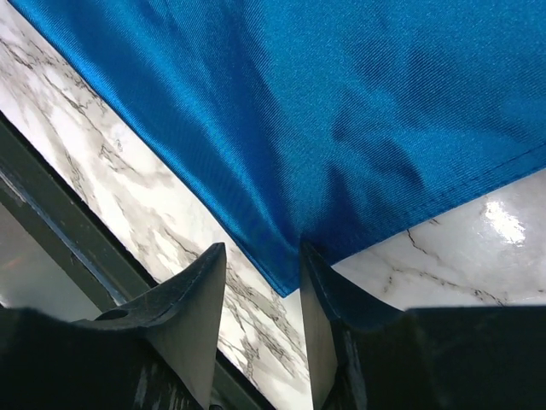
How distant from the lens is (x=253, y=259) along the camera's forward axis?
0.163m

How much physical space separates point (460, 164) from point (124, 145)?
0.167 m

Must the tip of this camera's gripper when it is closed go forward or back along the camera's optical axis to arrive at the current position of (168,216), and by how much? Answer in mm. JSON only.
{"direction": "forward", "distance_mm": 51}

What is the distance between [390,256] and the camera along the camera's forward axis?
13.3cm

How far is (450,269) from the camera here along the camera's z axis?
12.3 cm

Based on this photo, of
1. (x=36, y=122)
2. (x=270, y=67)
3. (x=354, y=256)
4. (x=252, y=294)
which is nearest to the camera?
(x=270, y=67)

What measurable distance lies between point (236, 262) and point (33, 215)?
0.241 meters

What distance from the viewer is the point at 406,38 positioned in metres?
0.086

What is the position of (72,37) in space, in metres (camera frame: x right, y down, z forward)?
(-0.090, -0.075, 0.147)

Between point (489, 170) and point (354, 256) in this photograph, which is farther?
point (354, 256)

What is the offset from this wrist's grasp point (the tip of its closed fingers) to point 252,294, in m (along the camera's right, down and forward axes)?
(-0.008, 0.032, 0.048)

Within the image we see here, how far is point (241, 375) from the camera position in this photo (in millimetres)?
264

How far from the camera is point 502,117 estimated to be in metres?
0.085

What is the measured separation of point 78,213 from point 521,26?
0.293 meters

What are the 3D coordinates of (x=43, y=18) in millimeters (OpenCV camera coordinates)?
(-104, -84, 149)

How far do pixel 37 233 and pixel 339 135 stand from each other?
13.63 inches

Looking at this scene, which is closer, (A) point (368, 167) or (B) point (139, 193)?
(A) point (368, 167)

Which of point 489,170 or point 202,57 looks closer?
point 489,170

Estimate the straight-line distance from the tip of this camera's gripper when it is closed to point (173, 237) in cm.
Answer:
8.4

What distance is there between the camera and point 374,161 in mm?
108

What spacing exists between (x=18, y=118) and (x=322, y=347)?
0.883ft

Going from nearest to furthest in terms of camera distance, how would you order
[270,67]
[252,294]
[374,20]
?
1. [374,20]
2. [270,67]
3. [252,294]

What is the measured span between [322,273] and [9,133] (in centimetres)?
28.1

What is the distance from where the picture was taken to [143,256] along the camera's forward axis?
0.244 meters

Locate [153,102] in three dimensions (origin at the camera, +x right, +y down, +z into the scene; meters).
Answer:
(-0.053, -0.045, 0.144)

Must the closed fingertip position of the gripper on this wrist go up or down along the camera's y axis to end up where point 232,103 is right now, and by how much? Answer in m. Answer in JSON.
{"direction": "up", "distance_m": 0.058}

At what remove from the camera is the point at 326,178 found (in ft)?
0.396
